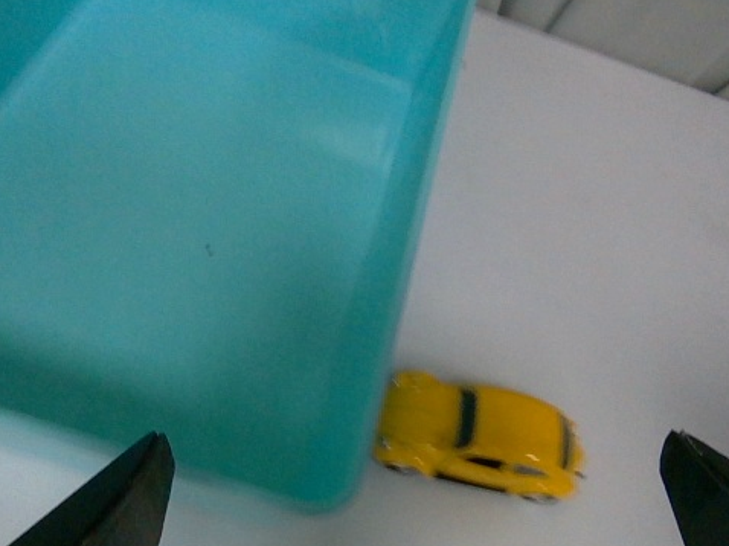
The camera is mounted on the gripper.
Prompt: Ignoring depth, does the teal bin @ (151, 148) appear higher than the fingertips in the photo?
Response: Yes.

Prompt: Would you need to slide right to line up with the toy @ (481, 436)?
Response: Yes.

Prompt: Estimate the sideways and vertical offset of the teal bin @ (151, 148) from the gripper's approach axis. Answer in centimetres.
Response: The gripper should go 12.9 cm left and 2.9 cm down.

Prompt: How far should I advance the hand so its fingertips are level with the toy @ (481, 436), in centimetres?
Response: Around 13.3 cm to go.

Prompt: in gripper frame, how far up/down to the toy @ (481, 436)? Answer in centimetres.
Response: In gripper coordinates, the vertical correction needed to align with the toy @ (481, 436) is 11.9 cm down.

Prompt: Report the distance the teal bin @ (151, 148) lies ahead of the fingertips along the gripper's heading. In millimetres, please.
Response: About 286 mm.

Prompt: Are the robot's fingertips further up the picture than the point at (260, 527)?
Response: Yes.

